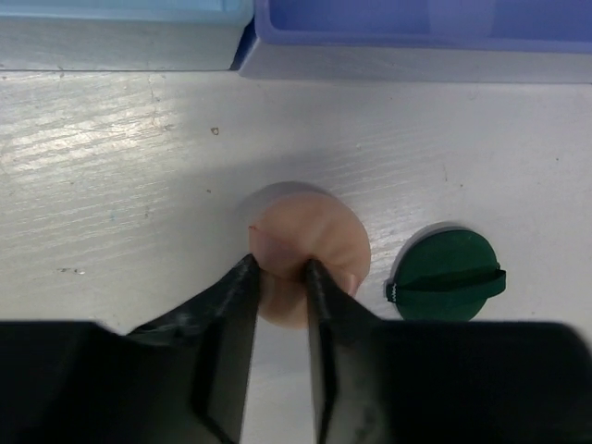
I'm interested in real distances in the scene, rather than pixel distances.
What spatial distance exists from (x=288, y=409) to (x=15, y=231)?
0.139m

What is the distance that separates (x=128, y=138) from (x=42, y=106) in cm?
2.8

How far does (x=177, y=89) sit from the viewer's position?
0.129 m

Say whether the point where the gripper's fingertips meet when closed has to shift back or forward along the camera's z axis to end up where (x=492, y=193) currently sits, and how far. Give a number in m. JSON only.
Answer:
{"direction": "forward", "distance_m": 0.019}

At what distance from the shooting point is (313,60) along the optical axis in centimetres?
8.9

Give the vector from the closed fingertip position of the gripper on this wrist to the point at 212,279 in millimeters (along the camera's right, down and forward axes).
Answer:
(-29, 6, 1)

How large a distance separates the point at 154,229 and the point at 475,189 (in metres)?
0.140

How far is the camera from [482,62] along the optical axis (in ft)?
0.298

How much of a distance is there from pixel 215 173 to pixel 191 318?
70 millimetres

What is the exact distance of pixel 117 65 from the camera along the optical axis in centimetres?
10.8

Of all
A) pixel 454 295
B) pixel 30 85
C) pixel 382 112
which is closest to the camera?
pixel 30 85

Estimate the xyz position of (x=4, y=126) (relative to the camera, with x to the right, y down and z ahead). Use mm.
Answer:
(-98, -33, 121)

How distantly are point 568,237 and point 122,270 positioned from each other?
213 millimetres

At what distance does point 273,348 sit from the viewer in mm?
165

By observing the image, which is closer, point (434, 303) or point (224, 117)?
point (224, 117)

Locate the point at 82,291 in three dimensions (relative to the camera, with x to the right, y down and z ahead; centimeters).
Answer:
(-8.3, 2.6, 14.1)

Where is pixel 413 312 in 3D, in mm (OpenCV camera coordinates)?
(56, 41, 171)

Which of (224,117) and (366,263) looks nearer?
(224,117)

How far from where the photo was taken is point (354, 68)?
0.104m

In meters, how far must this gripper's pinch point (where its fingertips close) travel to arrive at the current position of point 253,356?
0.047

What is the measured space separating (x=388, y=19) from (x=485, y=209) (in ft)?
0.311

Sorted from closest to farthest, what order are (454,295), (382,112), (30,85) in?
(30,85) < (382,112) < (454,295)

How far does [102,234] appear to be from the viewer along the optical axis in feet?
0.448

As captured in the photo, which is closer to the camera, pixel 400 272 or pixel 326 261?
pixel 326 261

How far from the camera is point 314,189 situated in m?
0.149

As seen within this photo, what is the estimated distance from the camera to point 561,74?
12.4 centimetres

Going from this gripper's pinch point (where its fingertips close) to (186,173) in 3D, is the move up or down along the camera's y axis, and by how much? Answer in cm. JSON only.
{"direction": "up", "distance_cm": 3.6}
